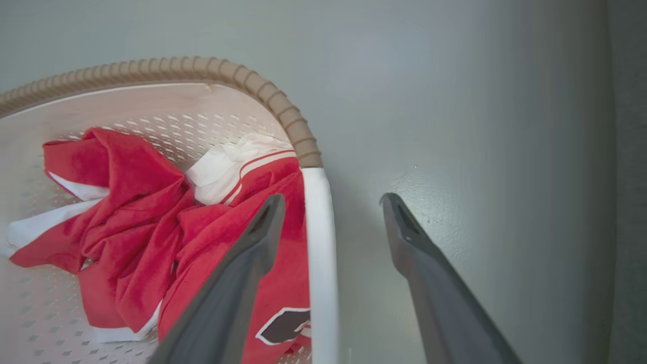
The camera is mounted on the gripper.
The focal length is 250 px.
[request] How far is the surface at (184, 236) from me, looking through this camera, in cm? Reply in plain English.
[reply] The surface at (184, 236) lies at roughly 23.7 centimeters from the camera.
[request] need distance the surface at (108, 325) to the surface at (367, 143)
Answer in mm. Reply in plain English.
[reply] Measured in 3D, the distance from the surface at (108, 325) to the surface at (367, 143) is 293 millimeters.
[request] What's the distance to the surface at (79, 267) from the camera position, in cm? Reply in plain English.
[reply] In camera coordinates, the surface at (79, 267) has a depth of 21.9 centimeters.
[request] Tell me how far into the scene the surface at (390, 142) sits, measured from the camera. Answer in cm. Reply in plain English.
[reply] From the lens, the surface at (390, 142) is about 24.3 centimeters away.
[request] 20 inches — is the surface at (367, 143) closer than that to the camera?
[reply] yes
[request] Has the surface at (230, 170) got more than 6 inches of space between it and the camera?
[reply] yes
